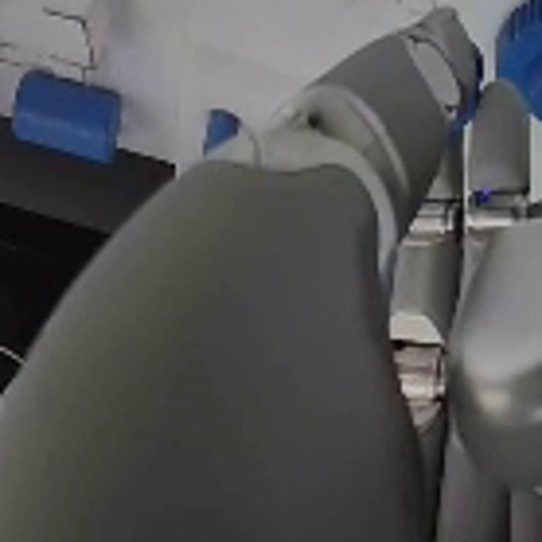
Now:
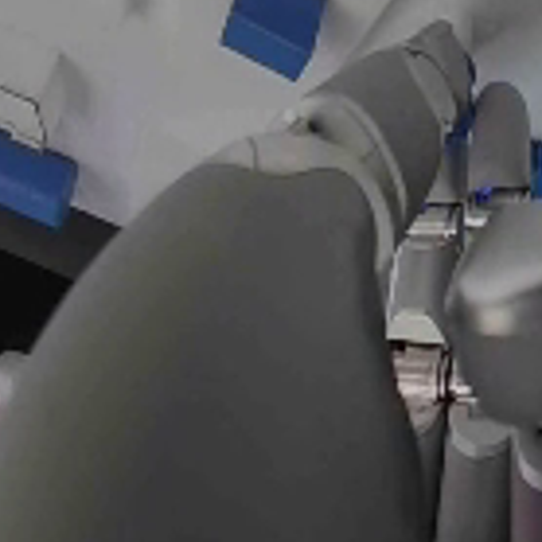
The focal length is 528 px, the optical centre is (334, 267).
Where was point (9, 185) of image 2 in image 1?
[57, 125]
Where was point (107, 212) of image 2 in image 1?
[153, 147]
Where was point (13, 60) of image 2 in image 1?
out of view
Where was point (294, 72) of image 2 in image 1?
out of view
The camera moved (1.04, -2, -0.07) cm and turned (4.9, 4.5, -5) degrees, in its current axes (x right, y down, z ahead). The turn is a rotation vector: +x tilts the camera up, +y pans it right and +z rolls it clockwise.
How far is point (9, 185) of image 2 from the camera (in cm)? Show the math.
In image 1: (57, 125)
Lens distortion: too large to triangulate
Depth ≈ 25.8 cm
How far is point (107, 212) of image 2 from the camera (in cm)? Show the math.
In image 1: (153, 147)
Lens distortion: too large to triangulate
Depth ≈ 33.8 cm
